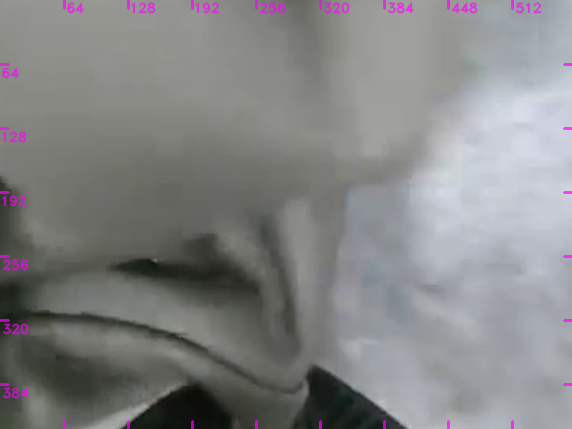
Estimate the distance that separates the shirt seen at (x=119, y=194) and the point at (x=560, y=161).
72mm

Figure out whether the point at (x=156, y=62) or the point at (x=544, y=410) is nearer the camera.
the point at (x=156, y=62)

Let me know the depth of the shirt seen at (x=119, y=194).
118mm

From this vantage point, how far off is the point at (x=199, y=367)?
125mm

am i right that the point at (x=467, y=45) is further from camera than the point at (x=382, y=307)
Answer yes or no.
no

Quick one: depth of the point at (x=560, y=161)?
116mm

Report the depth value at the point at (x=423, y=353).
133mm

